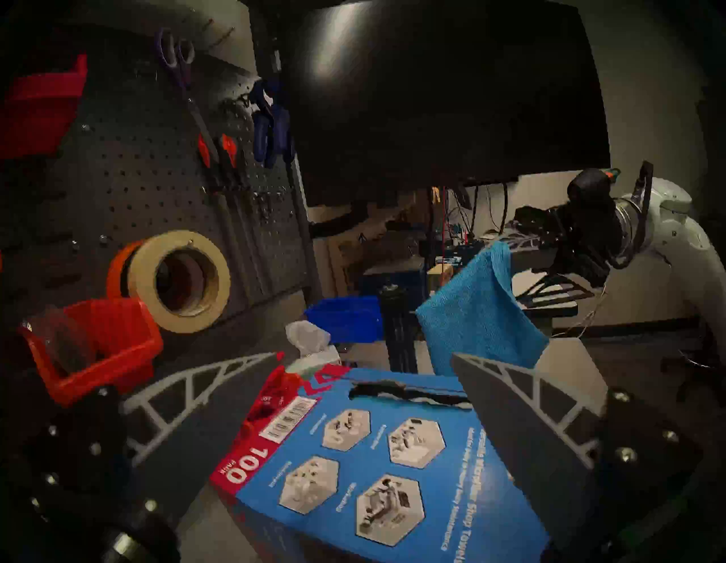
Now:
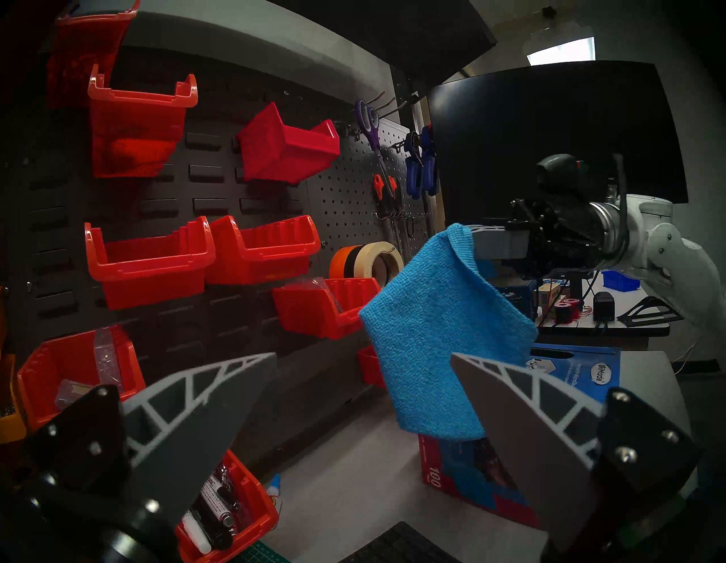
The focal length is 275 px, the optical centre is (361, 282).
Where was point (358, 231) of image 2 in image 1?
[172, 216]
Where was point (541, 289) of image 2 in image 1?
[433, 271]
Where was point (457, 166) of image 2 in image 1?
[316, 121]
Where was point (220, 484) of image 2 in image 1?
out of view
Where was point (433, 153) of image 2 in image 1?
[284, 105]
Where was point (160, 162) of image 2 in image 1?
out of view
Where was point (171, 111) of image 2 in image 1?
out of view
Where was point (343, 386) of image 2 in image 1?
hidden
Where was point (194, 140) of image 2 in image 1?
out of view
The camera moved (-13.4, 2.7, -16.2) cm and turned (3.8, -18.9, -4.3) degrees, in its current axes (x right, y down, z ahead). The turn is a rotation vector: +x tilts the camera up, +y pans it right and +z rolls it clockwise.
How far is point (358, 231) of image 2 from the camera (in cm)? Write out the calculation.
In image 1: (172, 216)
Lens distortion: too large to triangulate
Estimated depth ≈ 63.2 cm
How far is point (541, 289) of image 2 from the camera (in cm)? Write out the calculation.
In image 1: (433, 271)
Lens distortion: too large to triangulate
Estimated depth ≈ 97.2 cm
